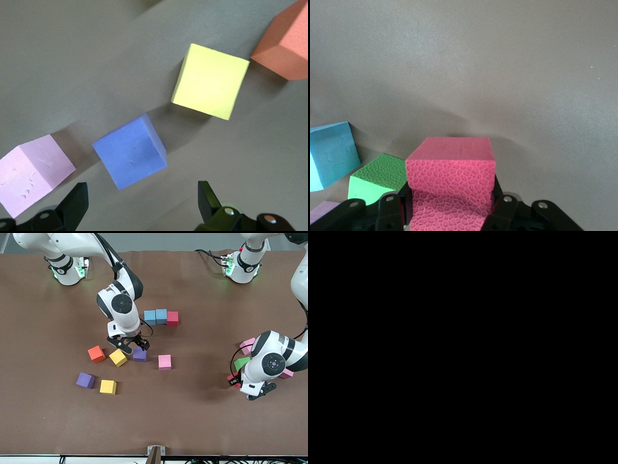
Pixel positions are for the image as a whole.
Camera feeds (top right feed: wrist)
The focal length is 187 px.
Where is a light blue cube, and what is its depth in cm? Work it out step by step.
Pixel: (332, 153)
Edge pixels: (325, 125), (336, 181)
Span in pixels = √((336 − 325)² + (181 − 125)²) = 57 px
Physical span ≈ 6.3 cm
Depth = focal length × physical span / span in pixels = 187 × 6.3 / 57 = 20.7 cm
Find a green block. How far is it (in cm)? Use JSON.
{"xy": [377, 178], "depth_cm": 19.2}
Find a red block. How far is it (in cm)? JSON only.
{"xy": [450, 164], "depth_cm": 12.5}
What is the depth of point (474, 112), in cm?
21.5
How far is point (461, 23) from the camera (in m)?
0.196
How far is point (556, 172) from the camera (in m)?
0.220
